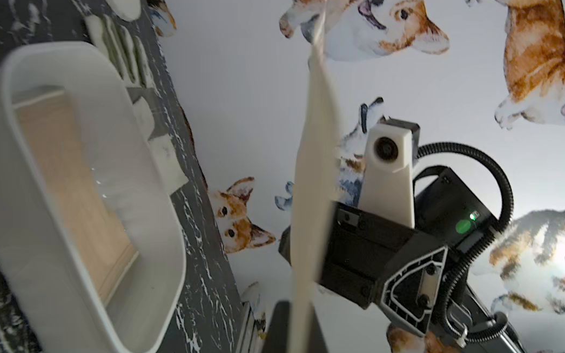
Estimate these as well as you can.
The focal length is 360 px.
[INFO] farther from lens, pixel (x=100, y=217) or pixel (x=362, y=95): pixel (x=362, y=95)
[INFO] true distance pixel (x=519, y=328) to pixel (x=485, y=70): 0.523 m
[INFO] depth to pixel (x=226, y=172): 0.801 m
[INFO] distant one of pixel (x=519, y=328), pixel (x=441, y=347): pixel (x=519, y=328)
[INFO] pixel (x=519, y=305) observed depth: 0.813 m
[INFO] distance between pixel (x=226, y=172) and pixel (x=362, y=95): 0.332 m
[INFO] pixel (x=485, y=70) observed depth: 0.725 m
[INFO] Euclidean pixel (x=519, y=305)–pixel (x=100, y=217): 0.845 m
